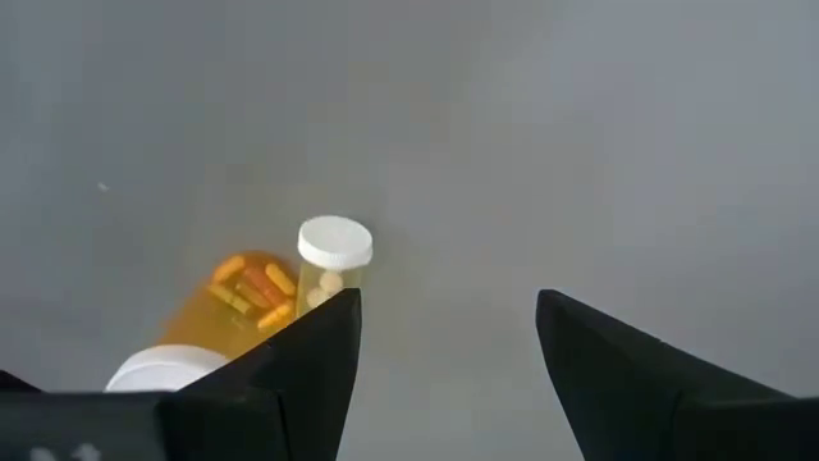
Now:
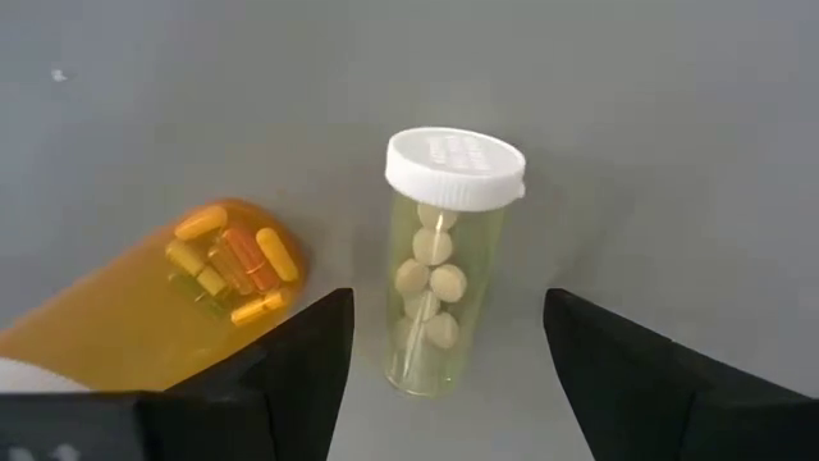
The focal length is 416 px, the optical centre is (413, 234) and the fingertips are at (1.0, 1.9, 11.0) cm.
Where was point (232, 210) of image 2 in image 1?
[247, 257]
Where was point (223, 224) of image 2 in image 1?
[242, 267]
